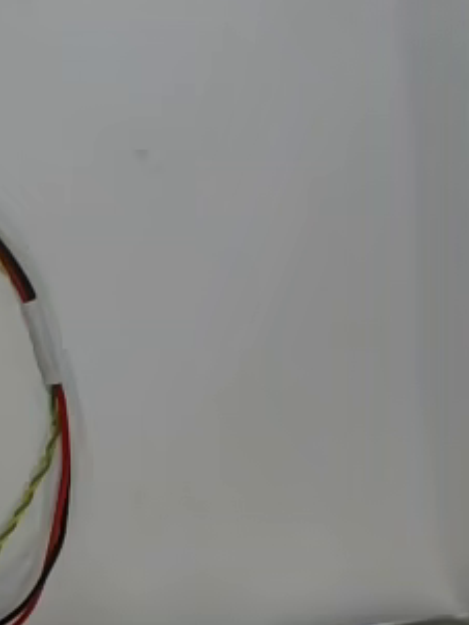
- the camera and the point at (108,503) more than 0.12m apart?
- yep
